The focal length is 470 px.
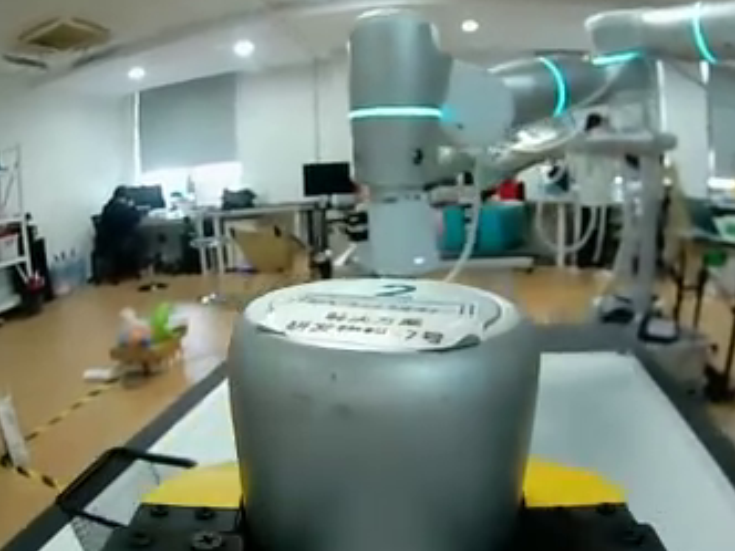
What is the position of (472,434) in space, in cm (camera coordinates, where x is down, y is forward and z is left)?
(2.3, 6.4, -1.5)

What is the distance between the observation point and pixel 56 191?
175.28 inches

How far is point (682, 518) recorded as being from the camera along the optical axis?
287mm

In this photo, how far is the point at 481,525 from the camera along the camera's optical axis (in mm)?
67

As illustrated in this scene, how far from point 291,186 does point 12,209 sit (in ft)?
10.581

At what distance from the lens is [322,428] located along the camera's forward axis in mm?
63

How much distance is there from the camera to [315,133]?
16.781ft

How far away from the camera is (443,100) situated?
0.477m

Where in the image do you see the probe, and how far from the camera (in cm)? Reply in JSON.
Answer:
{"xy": [384, 423], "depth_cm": 6.1}

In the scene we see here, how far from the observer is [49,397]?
2.192 meters

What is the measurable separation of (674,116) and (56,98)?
22.506 feet

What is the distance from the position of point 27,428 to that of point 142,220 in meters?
3.639

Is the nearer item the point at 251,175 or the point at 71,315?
the point at 71,315

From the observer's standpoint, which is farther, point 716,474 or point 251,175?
point 251,175

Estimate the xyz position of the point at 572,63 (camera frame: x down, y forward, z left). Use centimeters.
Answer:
(-33.5, 63.4, -32.0)

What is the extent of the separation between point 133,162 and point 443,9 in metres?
4.193

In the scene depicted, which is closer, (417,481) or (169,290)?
(417,481)

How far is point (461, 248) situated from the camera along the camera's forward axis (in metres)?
1.689
